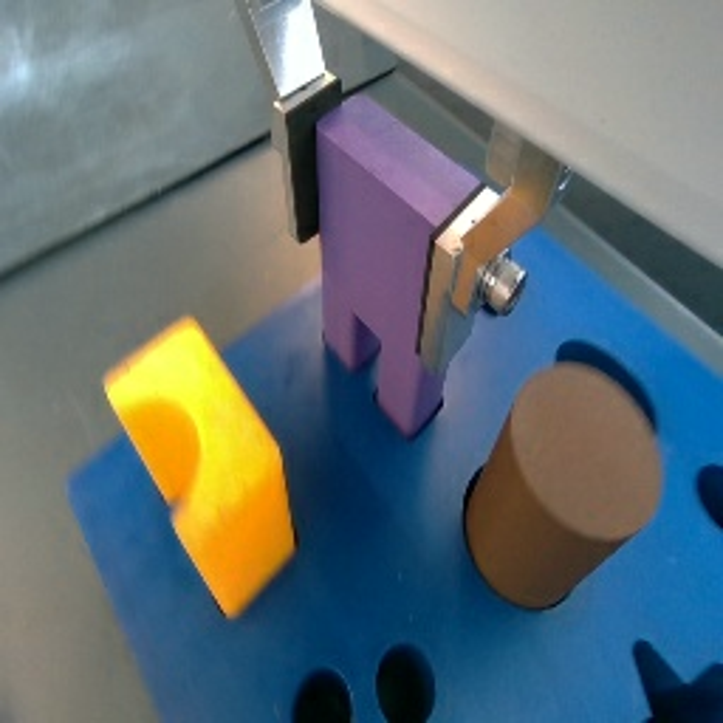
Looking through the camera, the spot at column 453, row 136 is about 356 millimeters away.
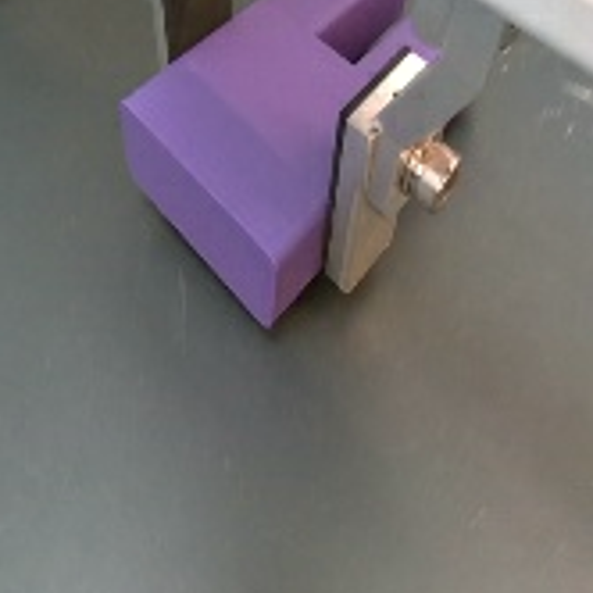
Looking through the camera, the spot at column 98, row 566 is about 109 millimeters away.
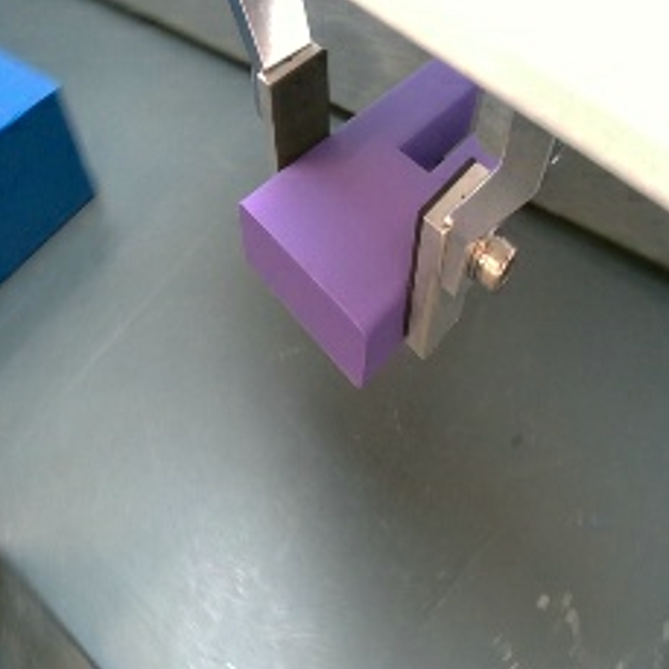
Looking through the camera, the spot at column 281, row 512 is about 176 millimeters away.
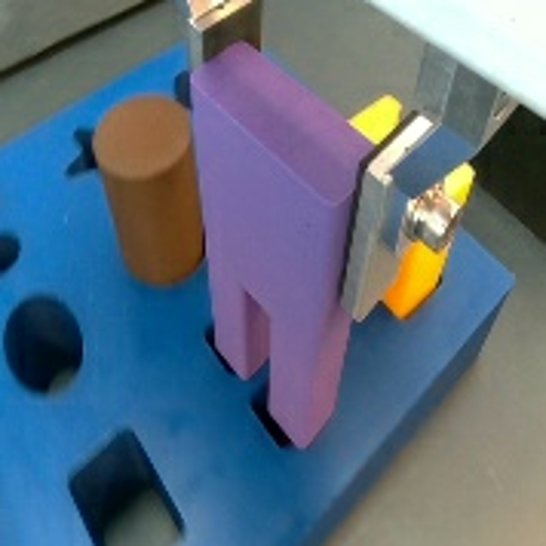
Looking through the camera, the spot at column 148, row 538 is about 215 millimeters away.
